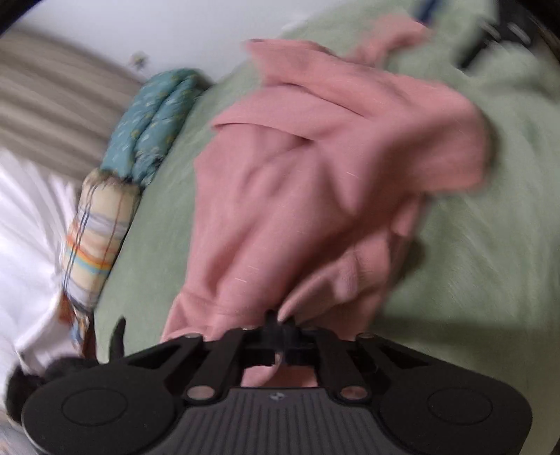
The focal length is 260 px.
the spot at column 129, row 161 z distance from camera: 45.0 inches
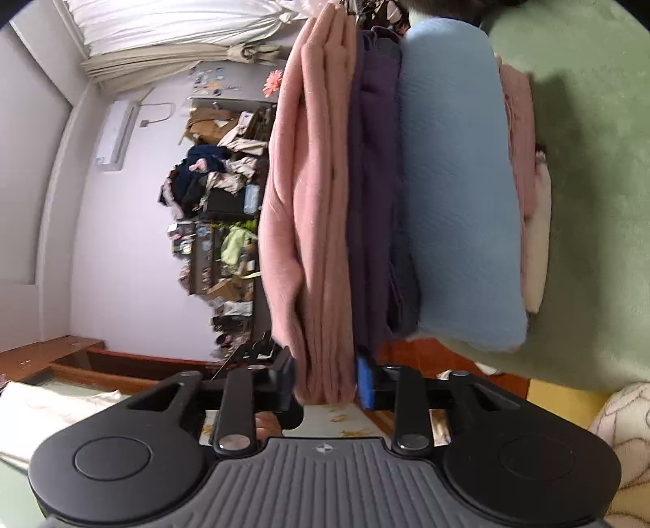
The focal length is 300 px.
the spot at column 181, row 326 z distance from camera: 96.6 inches
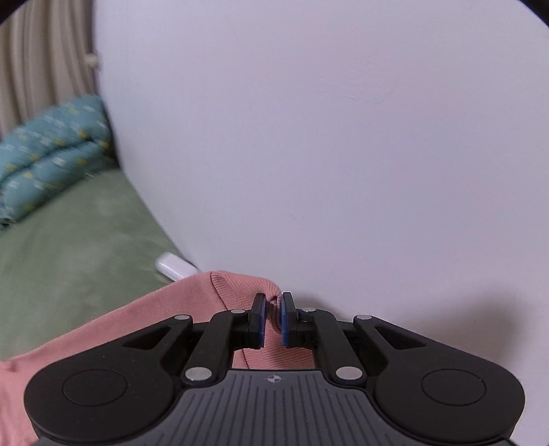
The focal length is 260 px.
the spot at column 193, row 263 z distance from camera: 18.6 inches
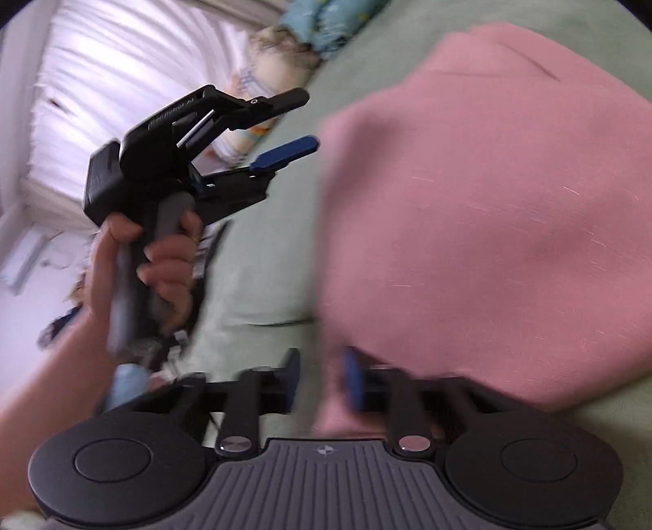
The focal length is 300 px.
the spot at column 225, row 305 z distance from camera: 21.2 inches
